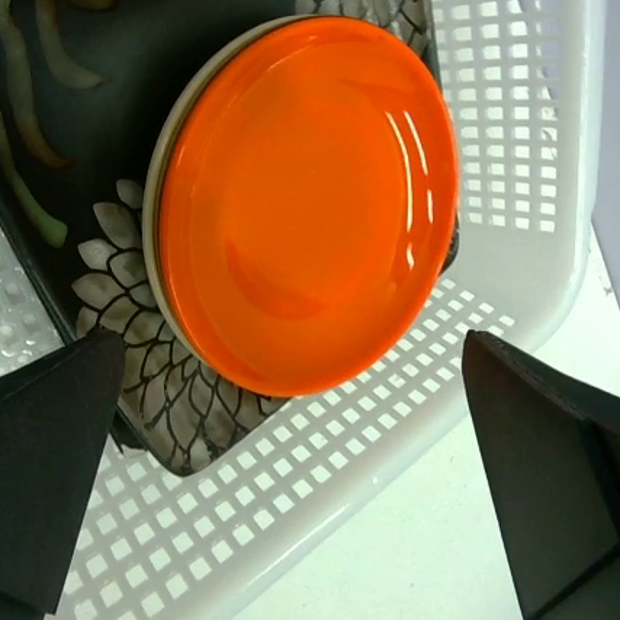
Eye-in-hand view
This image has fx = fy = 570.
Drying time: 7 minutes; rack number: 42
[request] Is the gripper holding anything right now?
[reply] No, it looks empty.
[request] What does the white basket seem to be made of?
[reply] Plastic.
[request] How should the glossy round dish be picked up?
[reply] Grip it gently by the rim, since its smooth surface could slip.
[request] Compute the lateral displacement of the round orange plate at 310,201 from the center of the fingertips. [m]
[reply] Right by 0.005 meters.
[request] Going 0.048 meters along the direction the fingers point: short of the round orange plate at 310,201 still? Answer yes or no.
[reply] Yes.
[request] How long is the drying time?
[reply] 7 minutes.
